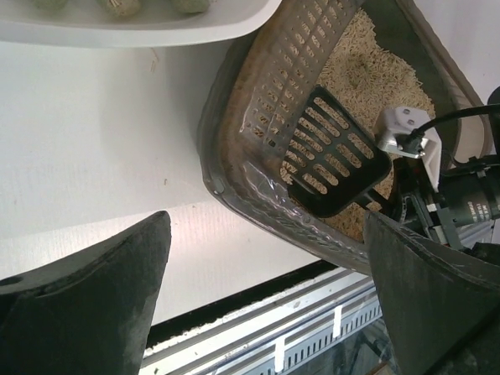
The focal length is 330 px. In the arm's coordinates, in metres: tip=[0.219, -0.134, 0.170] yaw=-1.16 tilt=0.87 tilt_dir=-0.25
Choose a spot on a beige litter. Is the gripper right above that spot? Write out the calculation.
Beige litter: pixel (370, 80)
Spot straight below the gripper: (157, 166)
Offset right in the picture ≈ 0.249 m
Offset up in the picture ≈ 0.077 m
Picture right, in the arm's axes = (cos(yaw), sin(yaw)) = (cos(-1.16), sin(-1.16)) = (0.399, -0.917)
Picture up, in the arm's axes = (-sin(yaw), cos(yaw)) = (0.917, 0.399)
Move = offset right * picture right + offset up * picture up = 0.249 * (0.399, -0.917) + 0.077 * (0.917, 0.399) = (0.170, -0.198) m
Goal = tip + move = (0.219, -0.134) + (0.170, -0.198) = (0.389, -0.332) m
Distance to move = sqrt(0.170^2 + (-0.198)^2) = 0.261 m
Lined up (within 0.02 m)? 0.261 >= 0.02, so no
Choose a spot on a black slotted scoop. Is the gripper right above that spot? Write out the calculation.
Black slotted scoop: pixel (336, 164)
Spot straight below the gripper: (157, 166)
Offset right in the picture ≈ 0.157 m
Offset up in the picture ≈ -0.008 m
Picture right, in the arm's axes = (cos(yaw), sin(yaw)) = (cos(-1.16), sin(-1.16)) = (0.399, -0.917)
Picture up, in the arm's axes = (-sin(yaw), cos(yaw)) = (0.917, 0.399)
Move = offset right * picture right + offset up * picture up = 0.157 * (0.399, -0.917) + (-0.008) * (0.917, 0.399) = (0.055, -0.147) m
Goal = tip + move = (0.219, -0.134) + (0.055, -0.147) = (0.274, -0.281) m
Distance to move = sqrt(0.055^2 + (-0.147)^2) = 0.157 m
Lined up (within 0.02 m)? 0.157 >= 0.02, so no
